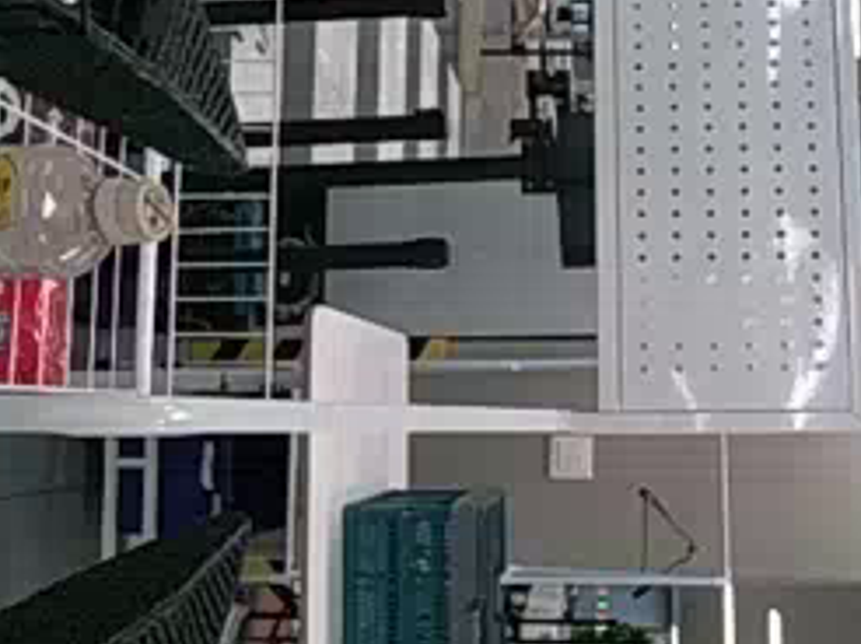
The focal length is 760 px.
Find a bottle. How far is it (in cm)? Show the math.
Position in the image: (15, 211)
Endpoints: (38, 148), (38, 274)
Span in pixels = 274 - 148 = 126 px
Real span ≈ 5.4 cm
Depth = focal length · real span / span in pixels = 760 · 5.4 / 126 = 32.6 cm
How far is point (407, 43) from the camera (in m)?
5.05
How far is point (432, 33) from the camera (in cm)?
593.4
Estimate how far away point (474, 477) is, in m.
2.23
